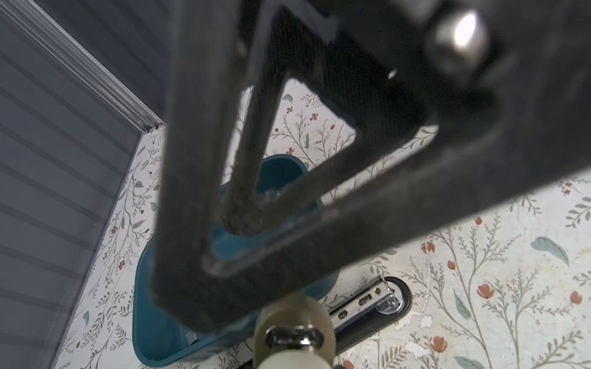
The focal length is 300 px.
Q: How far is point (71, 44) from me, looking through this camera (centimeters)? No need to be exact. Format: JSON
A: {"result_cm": 61}
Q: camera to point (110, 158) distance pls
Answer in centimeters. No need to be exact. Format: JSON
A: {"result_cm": 67}
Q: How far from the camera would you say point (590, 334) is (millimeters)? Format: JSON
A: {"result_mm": 207}
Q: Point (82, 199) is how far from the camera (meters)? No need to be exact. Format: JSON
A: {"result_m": 0.59}
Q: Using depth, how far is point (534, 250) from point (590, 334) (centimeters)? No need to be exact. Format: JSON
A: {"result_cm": 6}
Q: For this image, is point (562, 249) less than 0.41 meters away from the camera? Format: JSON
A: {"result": true}
